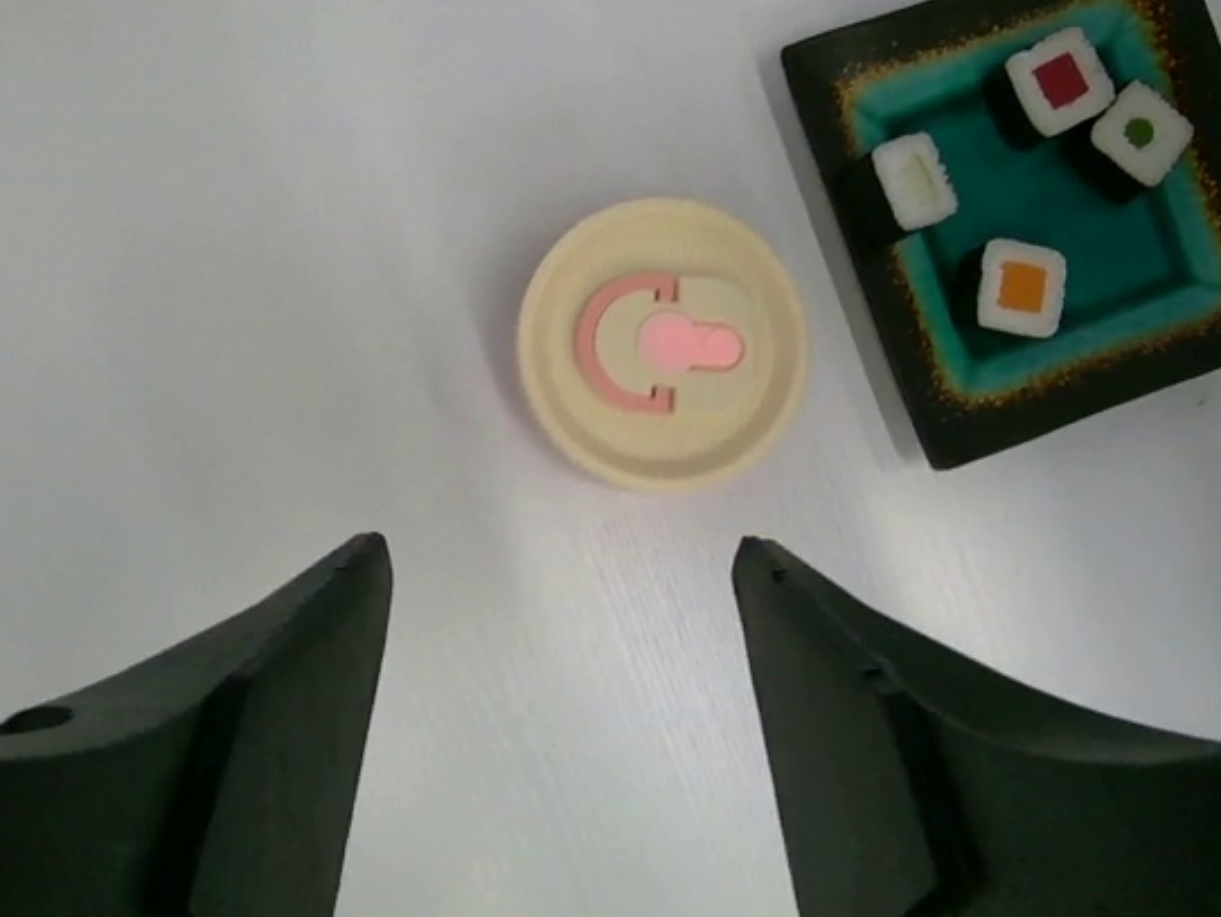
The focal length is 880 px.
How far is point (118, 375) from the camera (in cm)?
37.9
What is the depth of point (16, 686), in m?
0.367
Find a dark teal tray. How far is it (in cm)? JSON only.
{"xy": [1179, 273], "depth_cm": 42.0}
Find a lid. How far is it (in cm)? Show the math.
Location: (658, 330)
Endpoints: (662, 199), (662, 490)
Size in the image = 490 - 199 = 291 px
Physical size ≈ 11.4 cm
Distance = focal length * physical size / size in the image = 880 * 11.4 / 291 = 34.5 cm
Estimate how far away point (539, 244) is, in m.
0.400
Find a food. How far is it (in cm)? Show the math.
Location: (1023, 278)
Endpoints: (1014, 334), (1027, 243)
Size in the image = sqrt((1027 - 1014)^2 + (334 - 243)^2) = 92 px
Physical size ≈ 4.2 cm
Distance = focal length * physical size / size in the image = 880 * 4.2 / 92 = 40.2 cm
